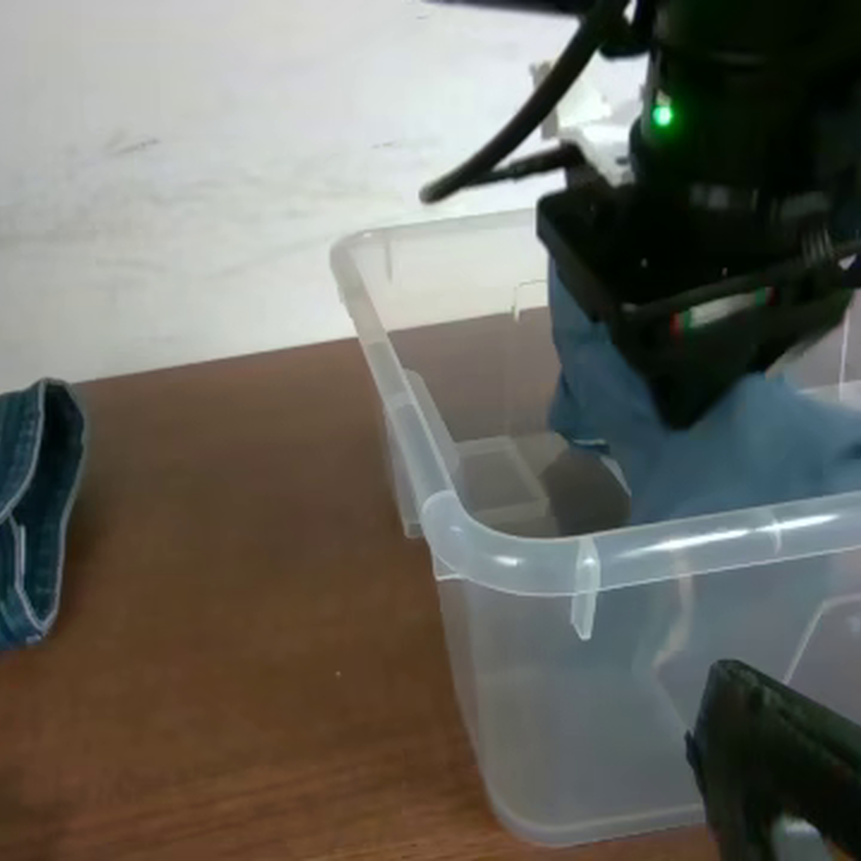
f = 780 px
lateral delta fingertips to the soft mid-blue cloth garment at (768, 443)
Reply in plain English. From here, 0.141 m to the right.
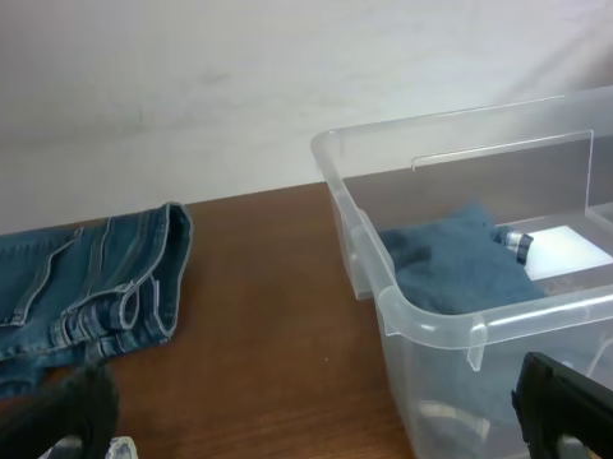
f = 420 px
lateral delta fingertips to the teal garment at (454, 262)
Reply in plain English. From here, 0.104 m to the right.
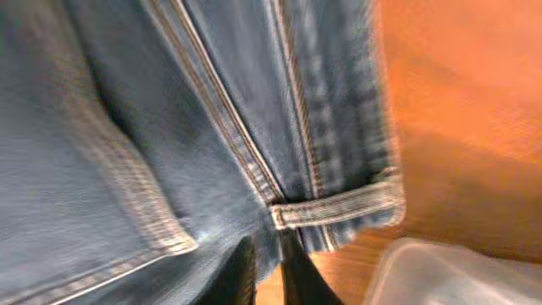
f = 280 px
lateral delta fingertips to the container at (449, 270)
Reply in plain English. From here, 0.143 m to the right.
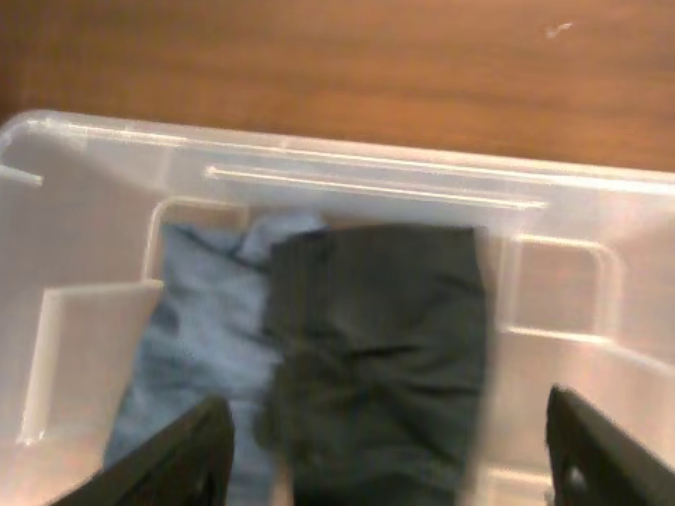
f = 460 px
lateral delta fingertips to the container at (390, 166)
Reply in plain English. From here, 0.008 m to the right.
